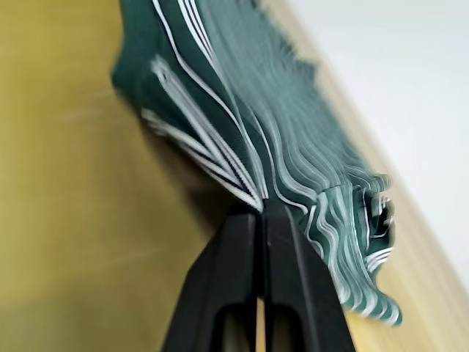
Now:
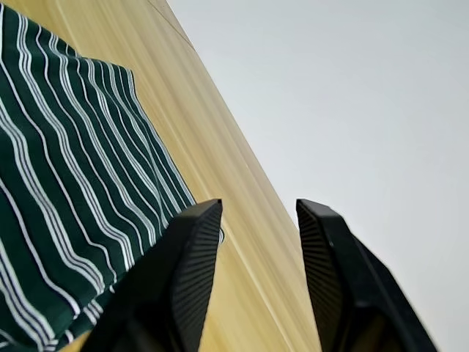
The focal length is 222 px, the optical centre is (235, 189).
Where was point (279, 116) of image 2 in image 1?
[434, 78]
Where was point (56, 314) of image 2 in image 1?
moved
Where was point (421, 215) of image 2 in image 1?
out of view
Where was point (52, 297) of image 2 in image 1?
moved
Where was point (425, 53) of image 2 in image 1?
out of view
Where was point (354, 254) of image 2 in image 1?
on the gripper
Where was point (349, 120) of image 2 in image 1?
out of view
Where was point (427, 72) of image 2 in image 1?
out of view
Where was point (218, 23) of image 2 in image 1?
out of view
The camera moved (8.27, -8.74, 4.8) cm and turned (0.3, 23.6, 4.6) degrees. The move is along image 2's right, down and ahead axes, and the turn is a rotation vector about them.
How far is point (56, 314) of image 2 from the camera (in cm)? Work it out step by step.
In image 1: it moved, so can't triangulate
Depth ≈ 12.2 cm
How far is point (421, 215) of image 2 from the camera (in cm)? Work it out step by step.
In image 1: out of view, so can't triangulate
Depth ≈ 57.5 cm
